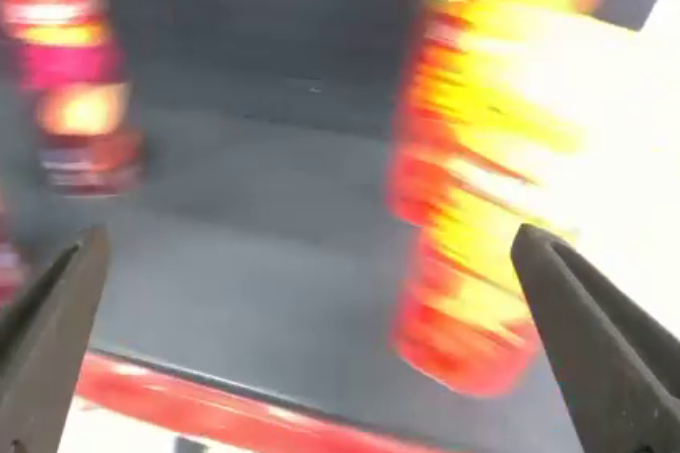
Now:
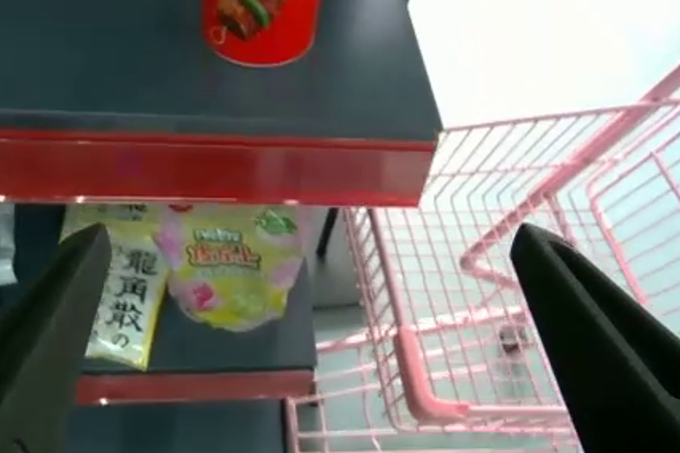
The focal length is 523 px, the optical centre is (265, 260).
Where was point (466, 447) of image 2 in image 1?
out of view
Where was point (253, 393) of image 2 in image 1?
out of view
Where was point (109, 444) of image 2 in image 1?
out of view
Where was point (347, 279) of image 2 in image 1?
out of view
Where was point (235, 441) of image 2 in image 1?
out of view
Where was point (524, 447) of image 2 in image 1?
out of view
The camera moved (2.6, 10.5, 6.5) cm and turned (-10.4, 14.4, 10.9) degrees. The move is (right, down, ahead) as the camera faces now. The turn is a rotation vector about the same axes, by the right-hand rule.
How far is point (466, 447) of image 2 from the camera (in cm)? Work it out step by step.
Match in image 1: out of view, so can't triangulate
Depth ≈ 119.1 cm
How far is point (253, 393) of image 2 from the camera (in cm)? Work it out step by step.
Match in image 1: out of view, so can't triangulate
Depth ≈ 66.7 cm
